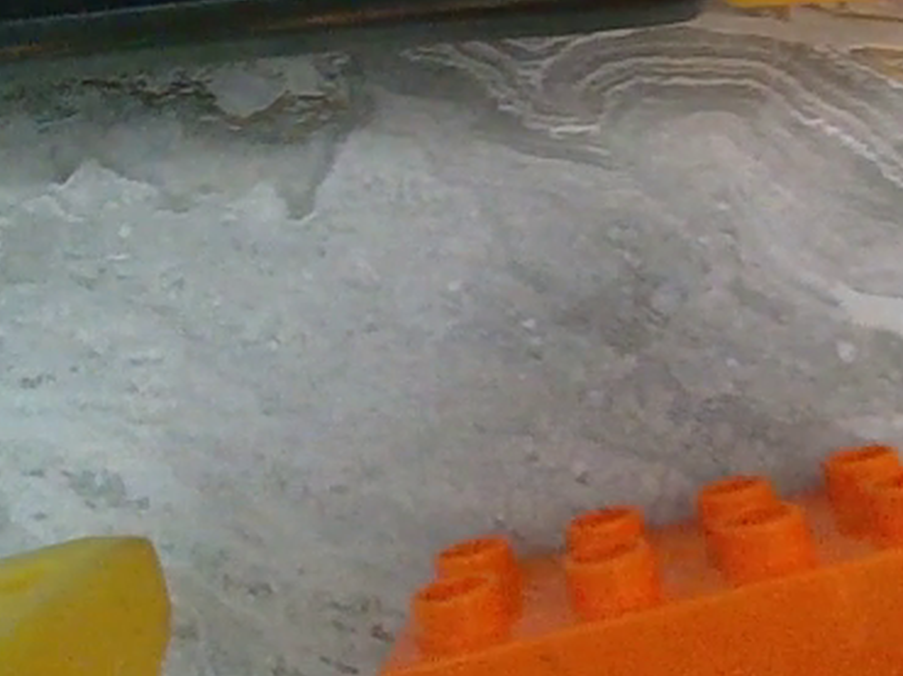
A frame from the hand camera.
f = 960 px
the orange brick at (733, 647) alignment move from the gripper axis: Right: 0.01 m / down: 0.00 m
